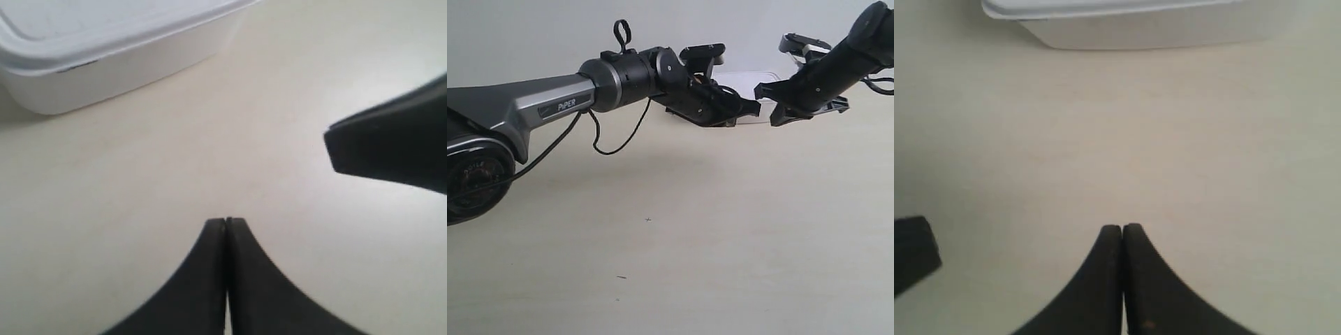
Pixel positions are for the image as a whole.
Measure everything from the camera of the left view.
In the wrist view, how should the gripper be shifted to sit in line with the container seen at x=105, y=49? Use centimetres. No need to be exact.
=> left 7 centimeters; up 6 centimeters
Find the depth of the container seen at x=105, y=49. Use centimetres. No need to be exact.
=> 19 centimeters
